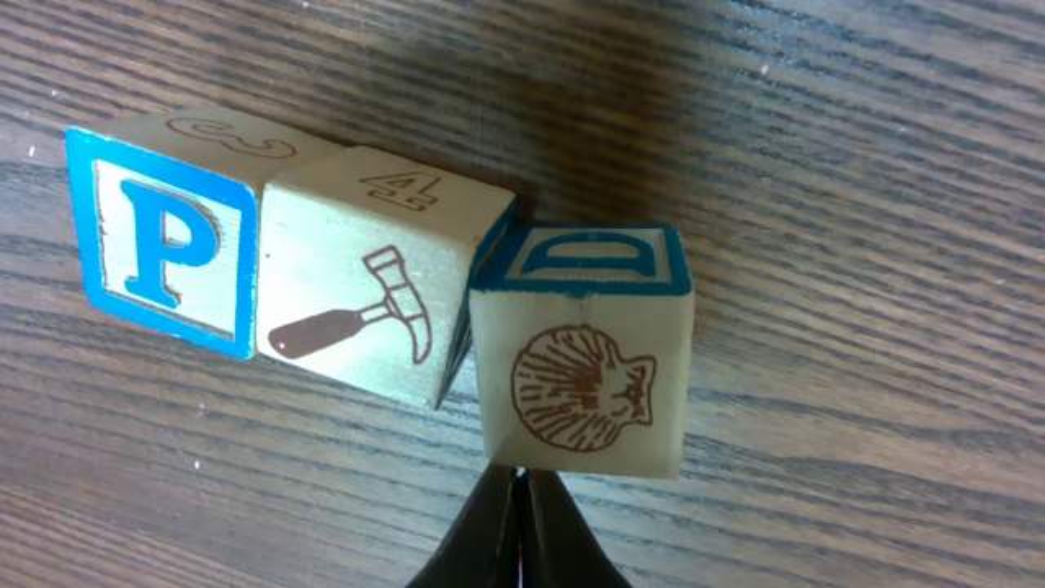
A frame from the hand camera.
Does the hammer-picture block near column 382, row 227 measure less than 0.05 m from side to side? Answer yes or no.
Yes.

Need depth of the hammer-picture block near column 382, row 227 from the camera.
0.071 m.

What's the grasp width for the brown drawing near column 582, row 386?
0.019 m.

